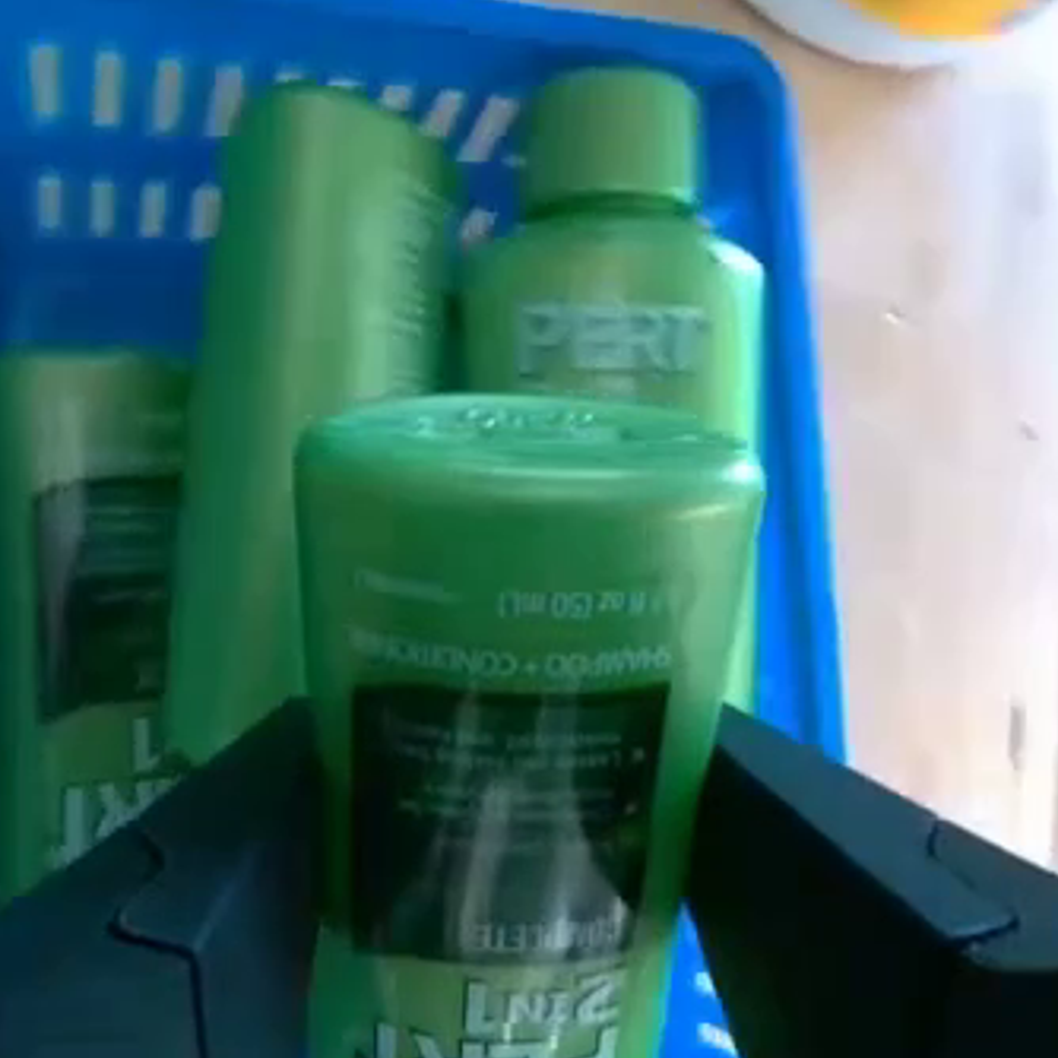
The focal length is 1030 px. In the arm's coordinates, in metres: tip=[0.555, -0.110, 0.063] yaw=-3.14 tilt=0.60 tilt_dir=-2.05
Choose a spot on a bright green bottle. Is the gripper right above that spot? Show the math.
Bright green bottle: at (530, 524)
Spot straight below the gripper: (510, 728)
Error right in the picture: about -0.014 m
Error up in the picture: about 0.015 m
Picture right, in the arm's axes = (cos(yaw), sin(yaw)) = (cos(-3.14), sin(-3.14)) = (-1.000, -0.002)
Picture up, in the arm's axes = (-sin(yaw), cos(yaw)) = (0.002, -1.000)
Move = error right * picture right + error up * picture up = -0.014 * (-1.000, -0.002) + 0.015 * (0.002, -1.000) = (0.014, -0.015) m
New position = tip + move = (0.555, -0.110) + (0.014, -0.015) = (0.569, -0.125) m
Distance to move = sqrt(0.014^2 + (-0.015)^2) = 0.021 m
Lined up (within 0.02 m)? 0.021 >= 0.02, so no
